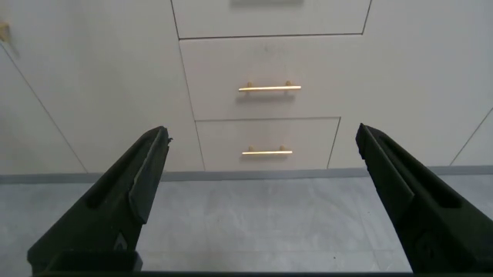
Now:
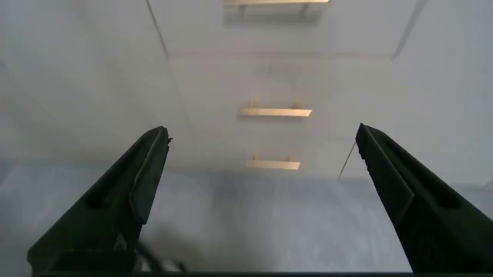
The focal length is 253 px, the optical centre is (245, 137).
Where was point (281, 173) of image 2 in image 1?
[274, 170]
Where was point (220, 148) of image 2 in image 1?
[218, 142]
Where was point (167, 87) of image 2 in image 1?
[175, 72]
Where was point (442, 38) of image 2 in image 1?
[392, 15]
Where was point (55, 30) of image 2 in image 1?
[83, 16]
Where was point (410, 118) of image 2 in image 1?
[380, 94]
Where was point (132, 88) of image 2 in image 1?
[142, 75]
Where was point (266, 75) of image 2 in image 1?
[262, 55]
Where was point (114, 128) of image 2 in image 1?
[115, 125]
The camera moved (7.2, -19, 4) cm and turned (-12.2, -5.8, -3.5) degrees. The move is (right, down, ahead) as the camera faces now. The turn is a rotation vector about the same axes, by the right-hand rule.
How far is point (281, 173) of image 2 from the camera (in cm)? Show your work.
Match in image 1: (274, 170)
Lens distortion: small
Without the rotation = (274, 170) rotated by (12.2, 5.8, 3.5) degrees = (300, 119)
Disparity in y = 119 - 173 = -54 px
Pixels from centre = 119 - 137 = -18 px
Depth = (focal length * move down - pixels from centre * move ahead) / disparity = (253 * (-19) - (-18) * 4) / (-54) = (-4807 - (-72)) / (-54) = -4735 / (-54) = 87.7 cm
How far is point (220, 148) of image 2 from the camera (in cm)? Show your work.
Match in image 1: (218, 142)
Lens distortion: small
Without the rotation = (218, 142) rotated by (12.2, 5.8, 3.5) degrees = (245, 87)
Disparity in y = 87 - 148 = -61 px
Pixels from centre = 87 - 137 = -50 px
Depth = (focal length * move down - pixels from centre * move ahead) / disparity = (253 * (-19) - (-50) * 4) / (-61) = (-4807 - (-200)) / (-61) = -4607 / (-61) = 75.5 cm
